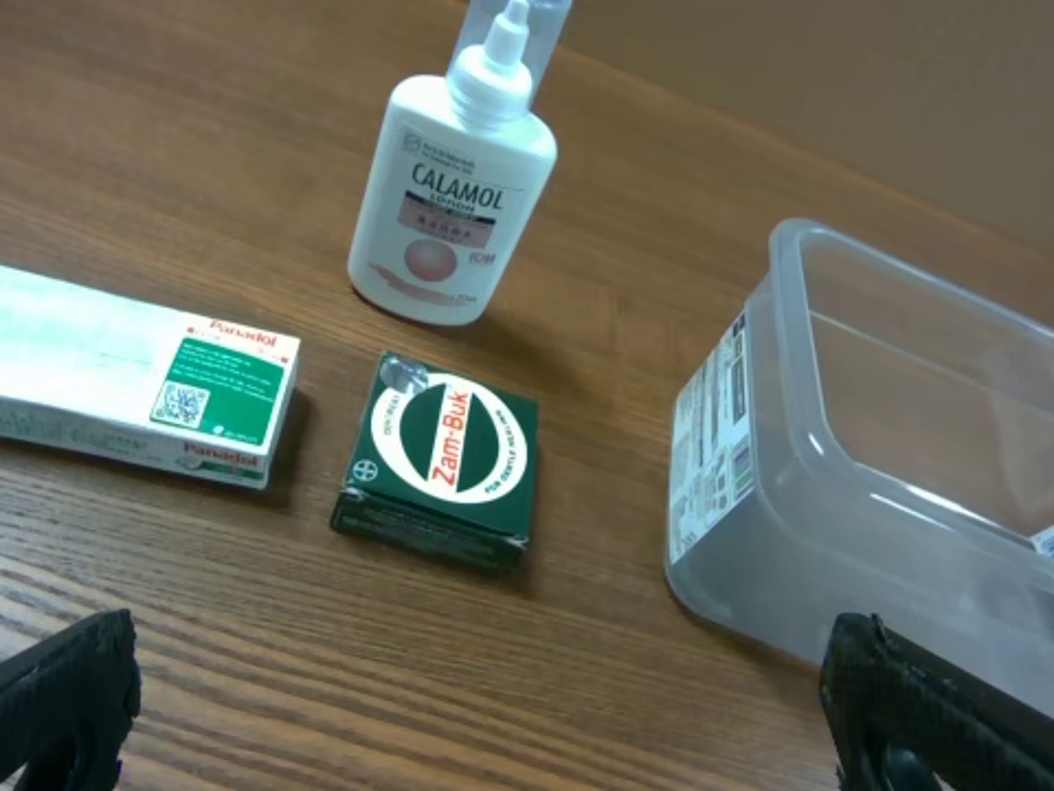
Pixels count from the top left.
Q1. What gripper opening do I need for the small green Zam-Buk box @ x=442, y=473? Report lengths in cm.
A1. 6.0 centimeters

Q2. How much is the distance from the Calamol bottle @ x=466, y=150 to the white-and-green carton @ x=3, y=352? Report lengths in cm.
A2. 15.7 centimeters

Q3. What's the depth to the white-and-green carton @ x=3, y=352? Report lengths in cm.
A3. 20.8 centimeters

